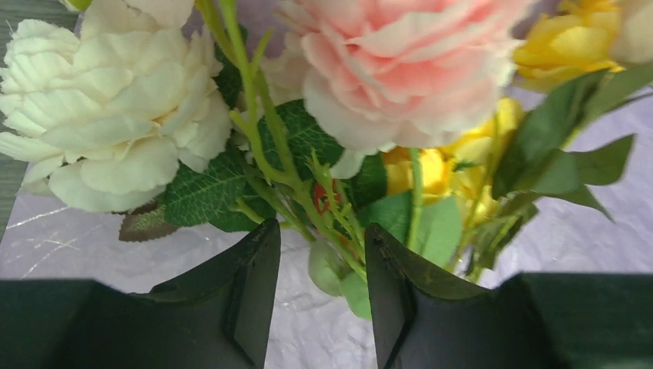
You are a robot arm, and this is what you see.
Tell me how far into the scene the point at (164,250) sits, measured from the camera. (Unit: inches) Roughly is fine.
About 6 inches

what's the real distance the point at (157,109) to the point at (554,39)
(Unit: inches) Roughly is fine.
About 8 inches

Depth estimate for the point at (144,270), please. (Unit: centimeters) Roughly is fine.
About 16 centimeters

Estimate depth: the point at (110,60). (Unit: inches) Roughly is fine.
About 4 inches

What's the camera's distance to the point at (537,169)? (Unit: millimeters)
About 143 millimeters

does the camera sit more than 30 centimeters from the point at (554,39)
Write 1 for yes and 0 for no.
0

